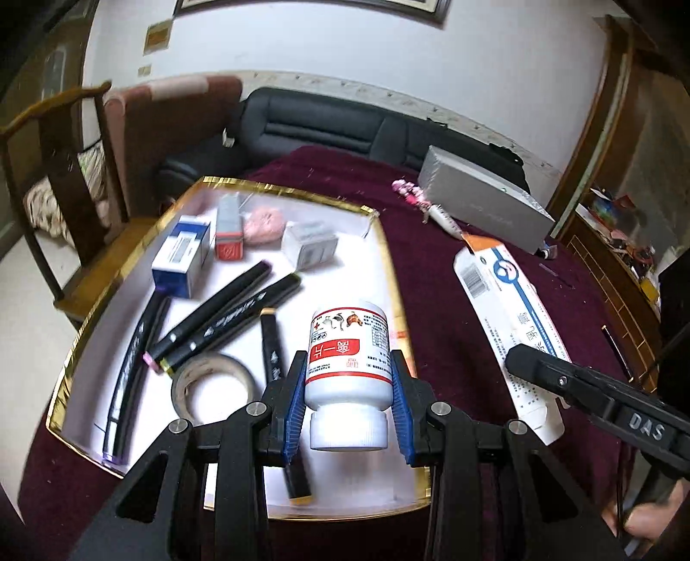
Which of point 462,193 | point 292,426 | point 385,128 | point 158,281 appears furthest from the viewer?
point 385,128

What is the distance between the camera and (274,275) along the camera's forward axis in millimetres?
245

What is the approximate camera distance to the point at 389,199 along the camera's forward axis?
0.456m

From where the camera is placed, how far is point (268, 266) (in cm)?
23.7

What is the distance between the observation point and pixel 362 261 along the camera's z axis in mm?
299

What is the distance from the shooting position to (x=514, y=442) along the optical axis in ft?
0.186

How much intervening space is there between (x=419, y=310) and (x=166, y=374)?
24.2 cm

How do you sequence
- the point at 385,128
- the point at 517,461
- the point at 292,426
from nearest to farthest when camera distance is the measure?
the point at 517,461, the point at 292,426, the point at 385,128

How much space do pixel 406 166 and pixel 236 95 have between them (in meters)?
1.162

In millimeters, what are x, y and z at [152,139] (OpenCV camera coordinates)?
(-848, -672, 776)

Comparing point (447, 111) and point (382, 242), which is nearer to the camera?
point (382, 242)

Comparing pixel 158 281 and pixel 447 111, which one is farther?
pixel 447 111

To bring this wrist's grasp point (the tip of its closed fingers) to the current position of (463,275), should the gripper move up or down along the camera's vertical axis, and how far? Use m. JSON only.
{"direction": "up", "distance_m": 0.046}

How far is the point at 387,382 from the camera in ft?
0.311

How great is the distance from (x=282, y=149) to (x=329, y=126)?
281 mm

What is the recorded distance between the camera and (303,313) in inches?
8.79

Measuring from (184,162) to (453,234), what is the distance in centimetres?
113.1

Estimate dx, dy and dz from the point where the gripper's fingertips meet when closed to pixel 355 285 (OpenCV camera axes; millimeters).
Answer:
(10, -42, 137)

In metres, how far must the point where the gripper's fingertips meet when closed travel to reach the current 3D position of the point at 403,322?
0.081

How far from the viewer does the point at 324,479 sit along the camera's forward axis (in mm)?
135

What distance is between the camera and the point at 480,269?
0.512 feet

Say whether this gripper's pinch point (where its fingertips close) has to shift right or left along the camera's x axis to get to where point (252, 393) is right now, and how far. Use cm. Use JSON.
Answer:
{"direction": "left", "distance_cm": 5.7}

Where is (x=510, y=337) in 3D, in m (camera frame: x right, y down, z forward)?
(0.099, 0.027, 0.134)

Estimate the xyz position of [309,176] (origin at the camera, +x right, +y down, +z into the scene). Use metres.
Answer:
(-0.064, -0.208, 0.441)

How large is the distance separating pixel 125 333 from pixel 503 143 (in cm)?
196.7

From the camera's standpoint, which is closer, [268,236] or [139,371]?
[139,371]

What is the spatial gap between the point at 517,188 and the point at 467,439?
0.720 meters
